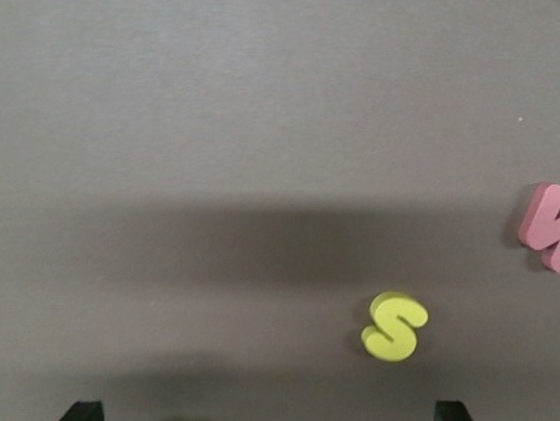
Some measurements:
**Question:** How far is point x=161, y=271 from me, looking through this camera? Answer in a sentence.
**Answer:** In this image, the depth of point x=161, y=271 is roughly 213 millimetres.

**Question:** How far is point x=468, y=400 from me, looking through this camera? Answer in a sentence.
**Answer:** In this image, the depth of point x=468, y=400 is roughly 226 millimetres.

**Question:** How far is point x=437, y=20 from me, looking through this camera? Answer in a sentence.
**Answer:** In this image, the depth of point x=437, y=20 is roughly 204 millimetres.

**Question:** How far is point x=343, y=186 from me, looking through this camera? Answer in a sentence.
**Answer:** In this image, the depth of point x=343, y=186 is roughly 211 millimetres.

